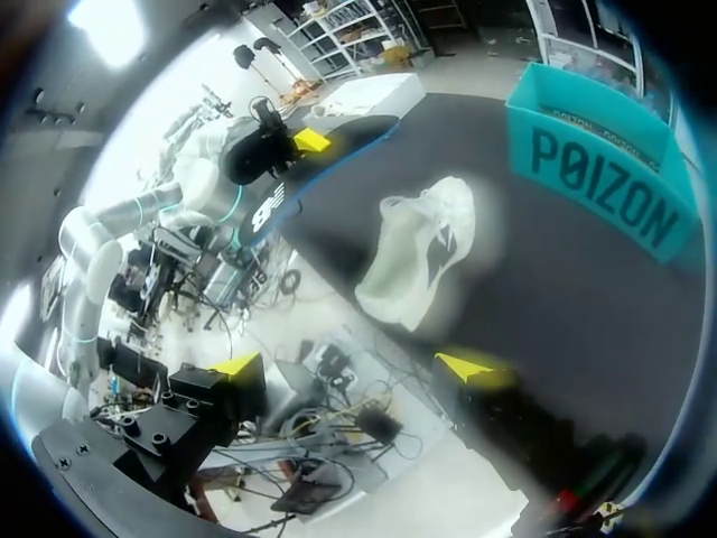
Relative to the camera, the spot at pixel 156,296 sits at a depth of 1530 mm.
Relative to the camera, the spot at pixel 401,378 sits at a depth of 972 mm.
Relative to the camera, the spot at pixel 282,380 sits at a depth of 983 mm.
Relative to the camera, the spot at pixel 221,244 sits at a depth of 2102 mm.
Relative to the camera, the spot at pixel 306,471 sits at a depth of 761 mm.
Relative to the camera, the spot at pixel 295,221 sits at a depth of 658 mm.
